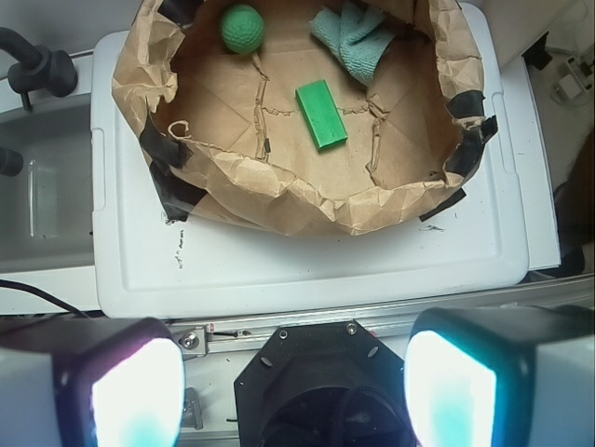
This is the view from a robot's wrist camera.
**Depth reading at the block seen at (321, 114) in centimetres?**
roughly 29 cm

**Depth reading at the cloth seen at (354, 42) in centimetres?**
roughly 28 cm

**Depth reading at the spot at (268, 192) in centimetres?**
roughly 18 cm

**Depth reading at the spot at (327, 35) in centimetres?**
roughly 29 cm

**Depth reading at the ball seen at (243, 28) in centimetres?**
roughly 28 cm

**Depth reading at the spot at (313, 170) in centimetres?**
roughly 30 cm

**What depth would a depth sensor at the camera report for the spot at (225, 158) in centimetres?**
roughly 19 cm

**The spot at (412, 96) and the spot at (467, 100): which of them is farther from the lens?**
the spot at (412, 96)

